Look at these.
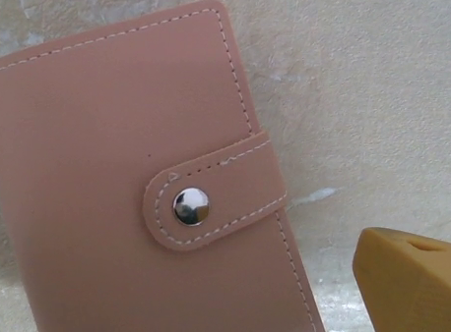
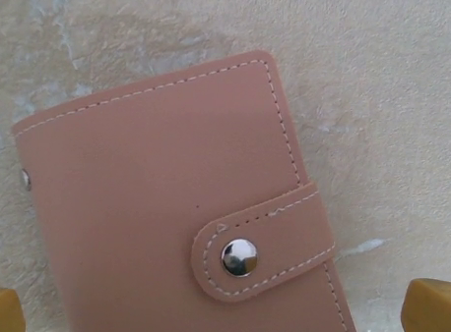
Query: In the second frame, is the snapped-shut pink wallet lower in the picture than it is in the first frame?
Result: yes
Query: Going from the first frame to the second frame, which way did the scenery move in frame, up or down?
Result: down
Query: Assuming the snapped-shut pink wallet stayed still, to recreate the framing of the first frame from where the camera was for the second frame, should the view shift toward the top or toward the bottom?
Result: toward the bottom
